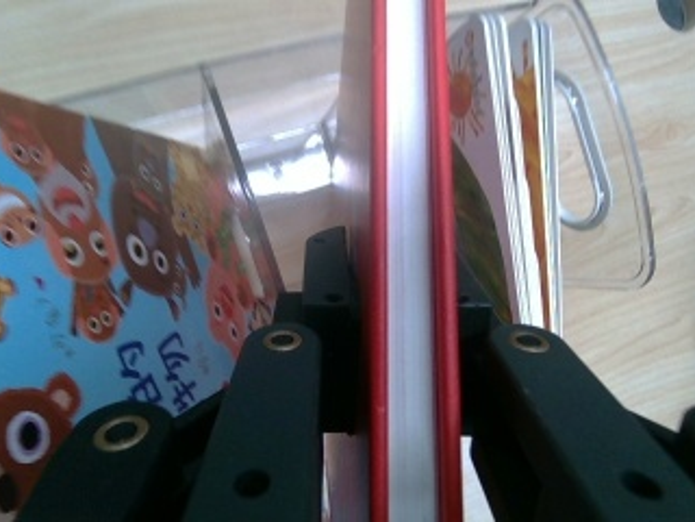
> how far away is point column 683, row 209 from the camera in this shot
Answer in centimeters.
I'd estimate 40.9 centimeters.
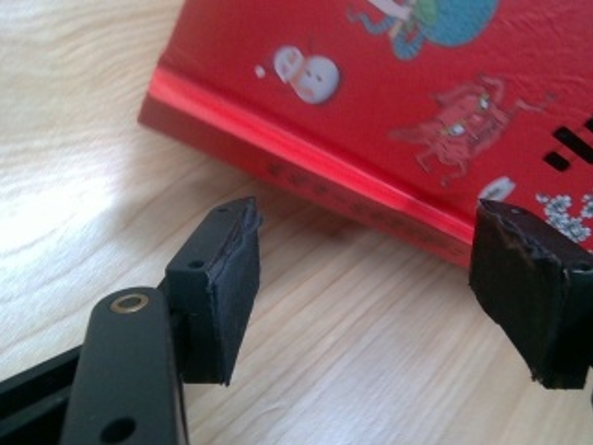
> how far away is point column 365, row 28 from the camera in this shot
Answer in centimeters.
I'd estimate 9.1 centimeters.
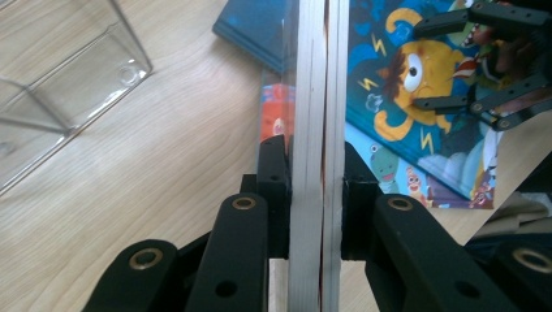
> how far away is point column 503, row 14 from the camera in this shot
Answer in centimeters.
I'd estimate 21.5 centimeters.
